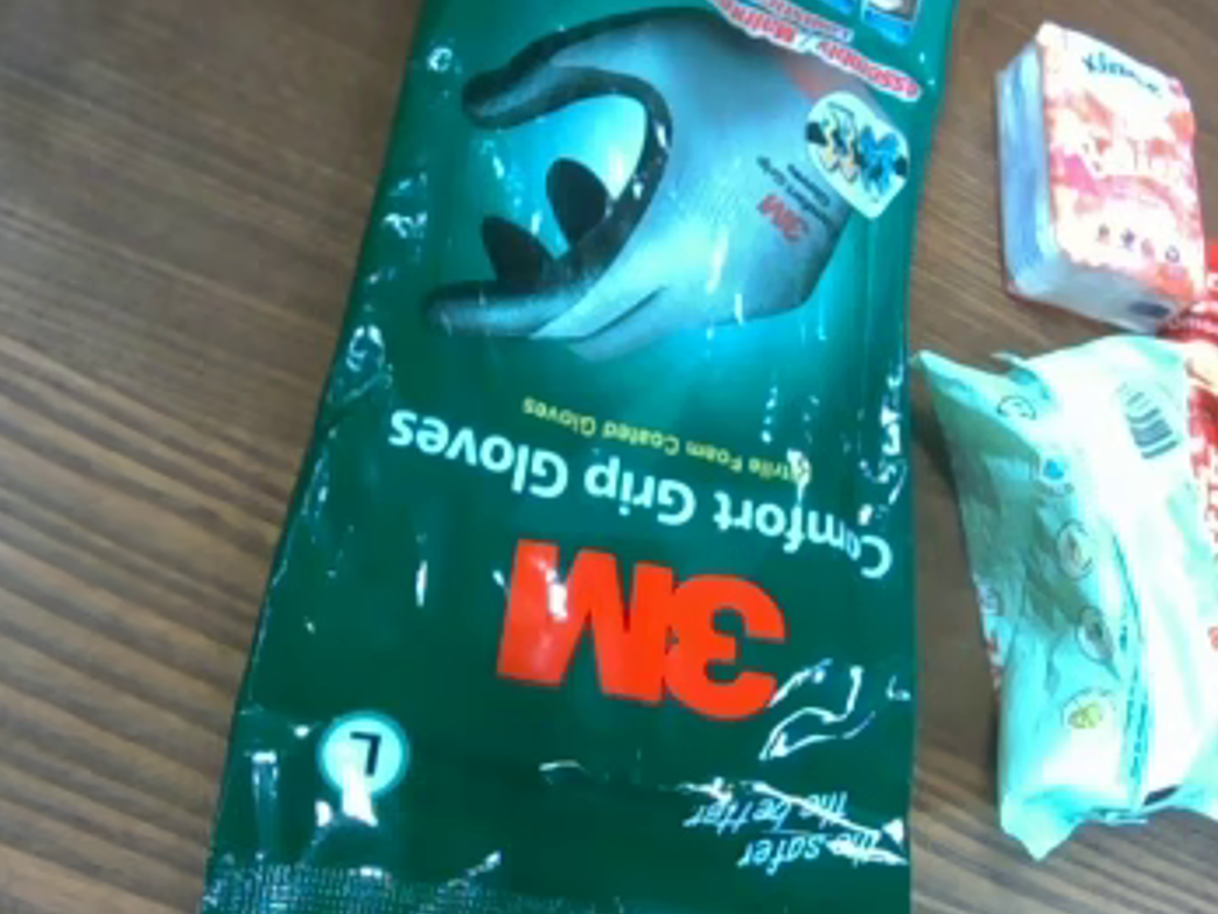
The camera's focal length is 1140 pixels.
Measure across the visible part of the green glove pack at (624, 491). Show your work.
True size ≈ 13.3 cm
Edge pixels: (298, 476), (910, 506)
Size in pixels = √((910 − 298)² + (506 − 476)²) = 613 px
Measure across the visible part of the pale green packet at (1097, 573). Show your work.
True size ≈ 11.1 cm
Edge pixels: (1057, 354), (1142, 816)
Size in pixels = √((1142 − 1057)² + (816 − 354)²) = 470 px
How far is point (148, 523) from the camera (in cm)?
21.4
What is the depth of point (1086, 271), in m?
0.299
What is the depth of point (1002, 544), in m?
0.271
